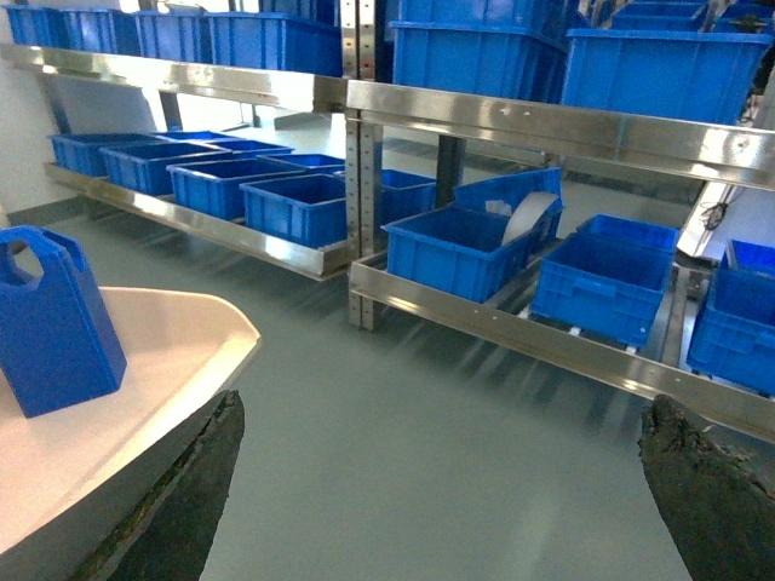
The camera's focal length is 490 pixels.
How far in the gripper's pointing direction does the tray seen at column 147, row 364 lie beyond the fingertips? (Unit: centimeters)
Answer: 15.0cm.
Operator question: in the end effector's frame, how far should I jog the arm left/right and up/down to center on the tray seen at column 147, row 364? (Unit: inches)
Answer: Left by 6.2in / down by 4.2in.
